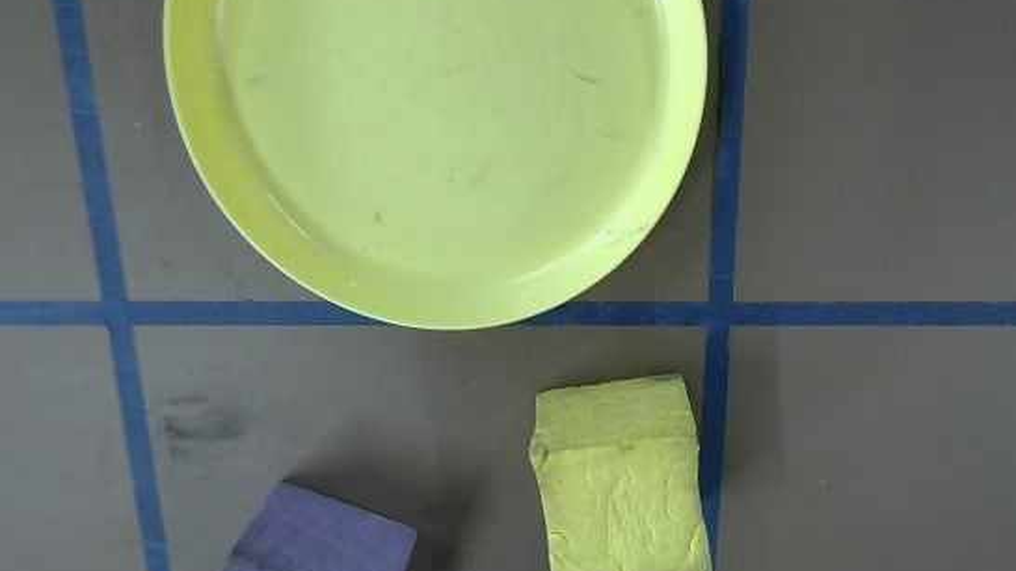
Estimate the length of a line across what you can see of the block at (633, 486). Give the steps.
True span ≈ 5.5 cm
Opposite edges: (541, 498), (696, 478)
Span in the image = √((696 - 541)² + (498 - 478)²) = 156 px
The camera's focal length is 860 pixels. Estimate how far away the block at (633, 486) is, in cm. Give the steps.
Distance from the camera = focal length × true span / span in the image = 860 × 5.5 / 156 = 30.3 cm
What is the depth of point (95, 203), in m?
0.33
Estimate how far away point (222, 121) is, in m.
0.31
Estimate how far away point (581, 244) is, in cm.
33.0
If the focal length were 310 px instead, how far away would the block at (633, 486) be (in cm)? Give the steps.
Distance from the camera = focal length × true span / span in the image = 310 × 5.5 / 156 = 10.9 cm
